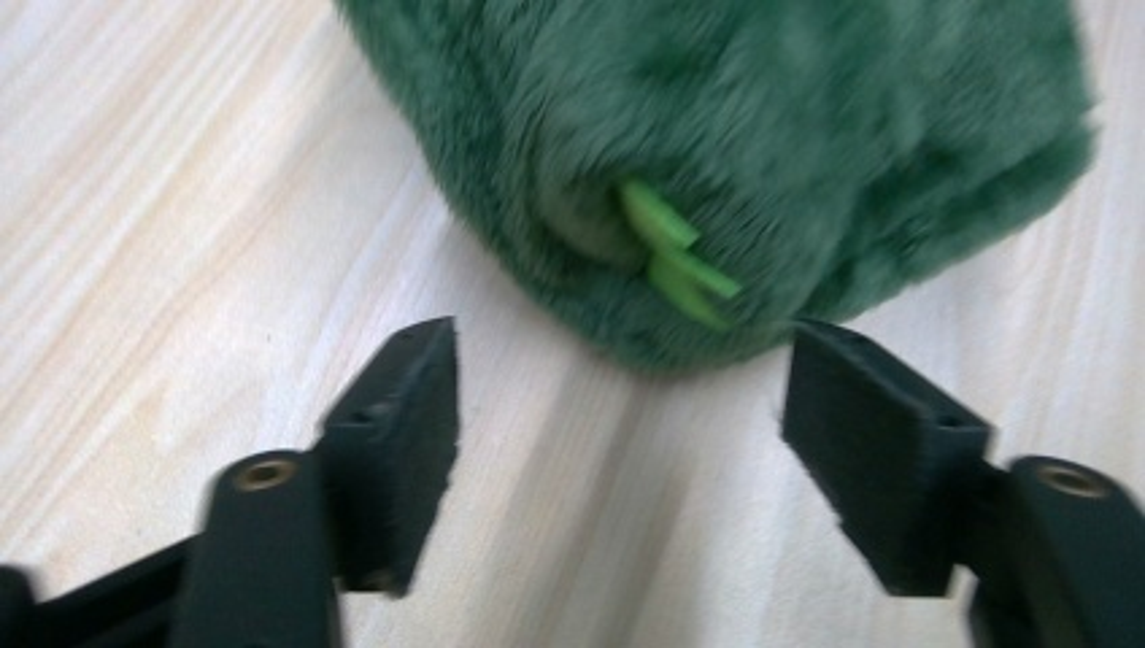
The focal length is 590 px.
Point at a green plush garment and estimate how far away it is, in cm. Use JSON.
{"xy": [857, 133], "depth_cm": 10.3}
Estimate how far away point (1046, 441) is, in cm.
14.1
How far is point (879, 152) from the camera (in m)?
0.106
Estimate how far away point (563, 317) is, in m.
0.135
